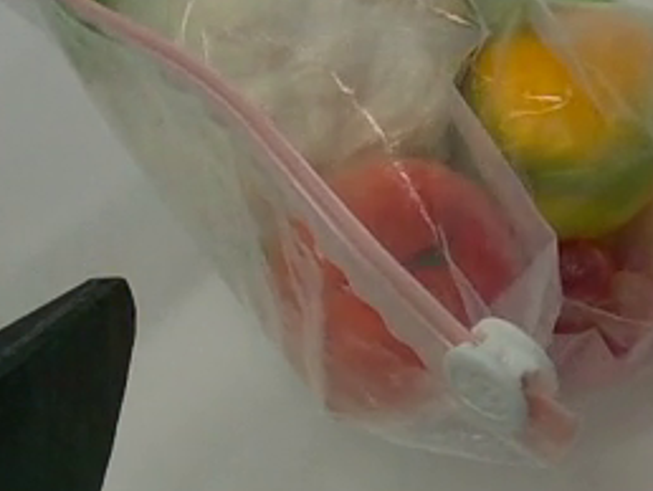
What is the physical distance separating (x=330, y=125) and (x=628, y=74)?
90mm

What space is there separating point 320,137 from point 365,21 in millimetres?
35

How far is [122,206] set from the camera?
49.2 cm

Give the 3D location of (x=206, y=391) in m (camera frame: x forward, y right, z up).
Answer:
(0.408, -0.047, -0.058)

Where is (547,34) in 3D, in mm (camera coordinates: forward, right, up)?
(269, 62, 59)

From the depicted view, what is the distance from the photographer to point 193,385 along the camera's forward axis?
0.411m

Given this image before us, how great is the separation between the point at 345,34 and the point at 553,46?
0.059 m

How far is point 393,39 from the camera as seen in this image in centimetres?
25.8

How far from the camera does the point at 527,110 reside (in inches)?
10.32

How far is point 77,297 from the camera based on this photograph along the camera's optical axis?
14.0 centimetres

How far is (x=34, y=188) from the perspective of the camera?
52.0 cm

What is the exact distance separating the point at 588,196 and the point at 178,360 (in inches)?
8.39

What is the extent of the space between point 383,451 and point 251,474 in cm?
5.0

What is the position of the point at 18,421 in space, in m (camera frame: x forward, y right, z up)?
(0.114, -0.033, -0.019)

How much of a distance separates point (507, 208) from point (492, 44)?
0.048m

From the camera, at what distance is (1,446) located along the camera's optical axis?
4.31 inches

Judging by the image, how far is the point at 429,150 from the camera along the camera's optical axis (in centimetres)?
25.0

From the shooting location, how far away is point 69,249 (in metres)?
0.484
